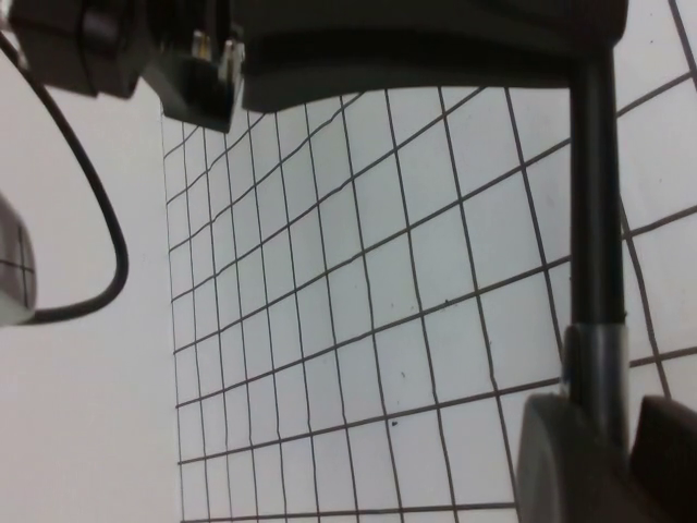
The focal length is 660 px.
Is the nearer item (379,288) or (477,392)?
(477,392)

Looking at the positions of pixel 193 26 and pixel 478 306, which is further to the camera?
pixel 478 306

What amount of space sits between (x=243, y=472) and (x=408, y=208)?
9.69 inches

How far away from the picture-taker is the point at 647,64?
0.852 ft

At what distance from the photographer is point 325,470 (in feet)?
1.332

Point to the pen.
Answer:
[598,195]

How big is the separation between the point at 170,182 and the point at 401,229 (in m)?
0.359

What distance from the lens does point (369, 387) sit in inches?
14.91

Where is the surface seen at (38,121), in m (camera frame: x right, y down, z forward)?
(-0.274, -0.134, 0.596)

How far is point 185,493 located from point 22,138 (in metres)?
0.339

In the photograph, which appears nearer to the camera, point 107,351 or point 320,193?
point 320,193

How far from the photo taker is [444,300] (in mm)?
337

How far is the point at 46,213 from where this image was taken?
1.857ft

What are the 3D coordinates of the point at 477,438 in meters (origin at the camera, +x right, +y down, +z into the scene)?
(0.063, 0.079, 0.311)

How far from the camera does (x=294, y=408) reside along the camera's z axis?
440 millimetres

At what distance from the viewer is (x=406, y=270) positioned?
36.2 cm

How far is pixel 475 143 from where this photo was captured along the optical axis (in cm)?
32.9

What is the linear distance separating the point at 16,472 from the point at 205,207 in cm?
25.5
